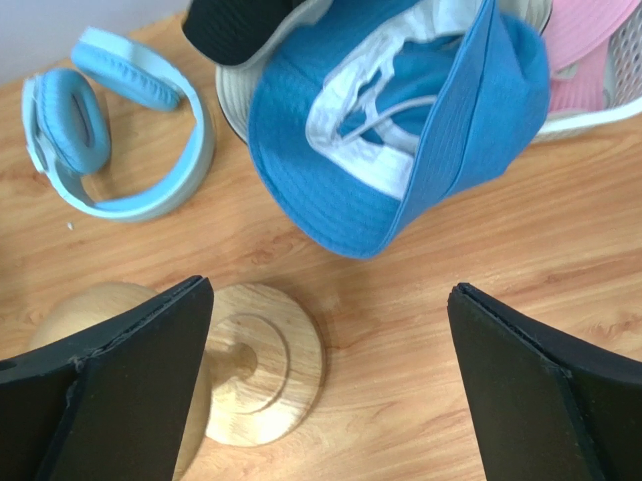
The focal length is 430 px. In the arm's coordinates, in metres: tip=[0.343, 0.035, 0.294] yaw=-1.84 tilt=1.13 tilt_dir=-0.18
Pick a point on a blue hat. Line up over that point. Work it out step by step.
Blue hat: at (380, 130)
Where the gripper would land: (389, 324)
Error right in the picture ≈ 0.008 m, after correcting for the viewing angle (in raw pixels, the point is left of the landing spot)
Error up in the picture ≈ 0.142 m
Picture right, in the arm's axes = (cos(yaw), sin(yaw)) = (cos(-1.84), sin(-1.84)) = (-0.266, -0.964)
Picture up, in the arm's axes = (-sin(yaw), cos(yaw)) = (0.964, -0.266)
Move = error right × picture right + error up × picture up = 0.008 × (-0.266, -0.964) + 0.142 × (0.964, -0.266) = (0.135, -0.045) m
Goal = tip + move = (0.343, 0.035) + (0.135, -0.045) = (0.478, -0.010) m
Distance to move = √(0.135² + (-0.045)²) = 0.142 m
Lined up to begin with (within 0.02 m)? 0.142 ≥ 0.02, so no
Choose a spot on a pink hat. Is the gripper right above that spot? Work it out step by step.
Pink hat: at (591, 30)
Where the gripper would land: (389, 324)
Error right in the picture ≈ 0.191 m
Error up in the picture ≈ 0.245 m
Picture right, in the arm's axes = (cos(yaw), sin(yaw)) = (cos(-1.84), sin(-1.84)) = (-0.266, -0.964)
Picture up, in the arm's axes = (-sin(yaw), cos(yaw)) = (0.964, -0.266)
Move = error right × picture right + error up × picture up = 0.191 × (-0.266, -0.964) + 0.245 × (0.964, -0.266) = (0.185, -0.249) m
Goal = tip + move = (0.343, 0.035) + (0.185, -0.249) = (0.528, -0.214) m
Distance to move = √(0.185² + (-0.249)²) = 0.310 m
Lined up (within 0.02 m)? 0.310 ≥ 0.02, so no
